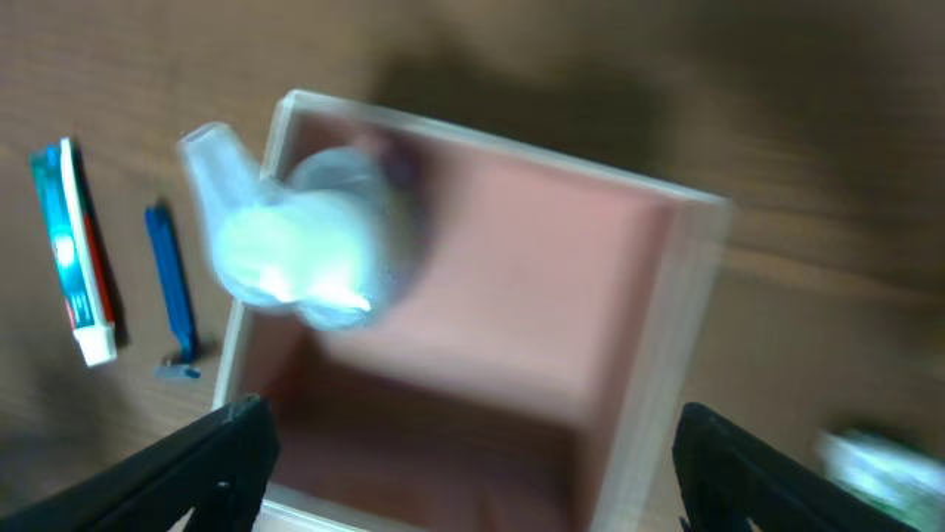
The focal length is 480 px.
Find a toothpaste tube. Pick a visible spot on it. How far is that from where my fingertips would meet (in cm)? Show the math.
Where the fingertips would meet: pixel (467, 440), depth ≈ 9.5 cm
Toothpaste tube: pixel (64, 200), depth ≈ 30.8 cm
Ahead = object depth - fingertip depth = 30.8 - 9.5 = 21.3 cm
Right of the fingertips ≈ -26.2 cm
Down from the fingertips ≈ -7.6 cm
Straight-line distance = sqrt(ahead^2 + right^2 + down^2) = sqrt(21.3^2 + (-26.2)^2 + (-7.6)^2) = 34.6 cm
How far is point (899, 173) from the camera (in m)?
0.282
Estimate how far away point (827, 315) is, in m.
0.290
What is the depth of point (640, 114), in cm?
29.1
